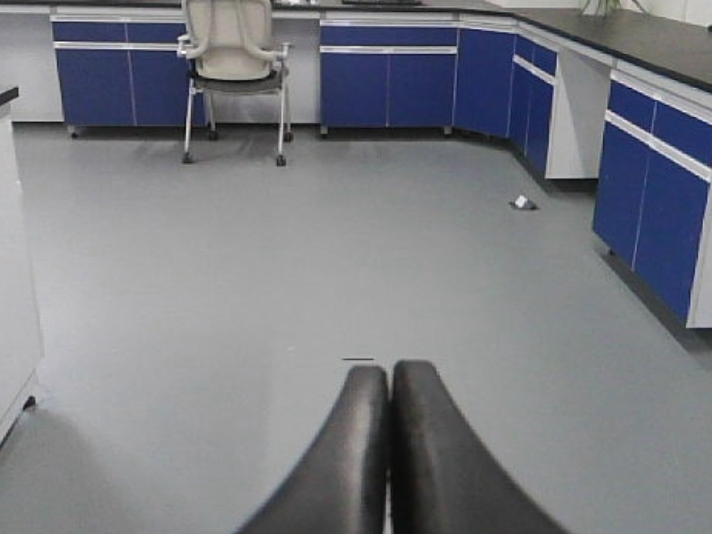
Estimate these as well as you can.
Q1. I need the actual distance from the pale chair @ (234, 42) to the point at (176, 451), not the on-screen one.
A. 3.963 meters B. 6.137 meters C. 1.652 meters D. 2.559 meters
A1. D

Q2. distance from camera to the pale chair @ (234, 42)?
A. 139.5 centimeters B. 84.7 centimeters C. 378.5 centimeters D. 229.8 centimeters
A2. C

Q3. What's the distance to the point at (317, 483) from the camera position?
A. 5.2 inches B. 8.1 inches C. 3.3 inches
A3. C

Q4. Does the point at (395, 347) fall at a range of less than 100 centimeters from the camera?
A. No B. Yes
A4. A

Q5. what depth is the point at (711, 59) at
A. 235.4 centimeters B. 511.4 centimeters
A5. A

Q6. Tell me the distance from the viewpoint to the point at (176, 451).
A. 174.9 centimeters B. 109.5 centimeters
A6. A

